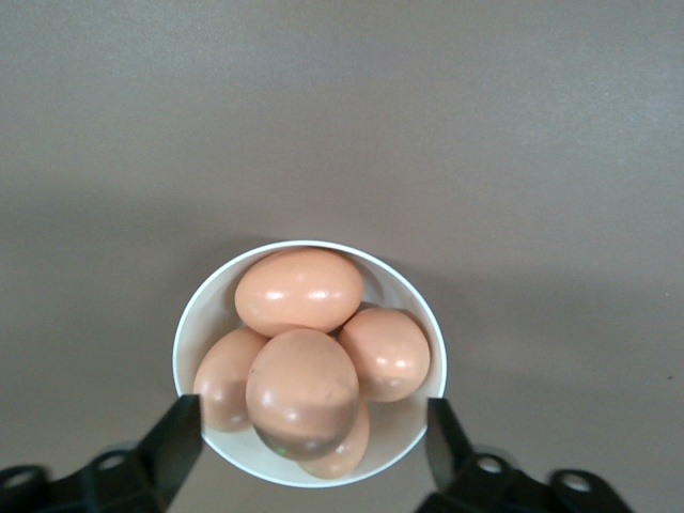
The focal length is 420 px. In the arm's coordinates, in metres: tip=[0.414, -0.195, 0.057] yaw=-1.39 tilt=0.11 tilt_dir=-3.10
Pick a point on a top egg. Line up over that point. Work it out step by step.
Top egg: at (302, 392)
Where the gripper would land: (317, 408)
Error right in the image: about -0.005 m
Error up in the image: about 0.011 m
Image right, in the arm's axes = (cos(yaw), sin(yaw)) = (cos(-1.39), sin(-1.39)) = (0.180, -0.984)
Image up, in the arm's axes = (-sin(yaw), cos(yaw)) = (0.984, 0.180)
Move = error right * image right + error up * image up = -0.005 * (0.180, -0.984) + 0.011 * (0.984, 0.180) = (0.010, 0.007) m
Goal = tip + move = (0.414, -0.195) + (0.010, 0.007) = (0.424, -0.188) m
Length of the move = sqrt(0.010^2 + 0.007^2) = 0.012 m
Lined up before moving (within 0.02 m)? 0.012 < 0.02, so yes
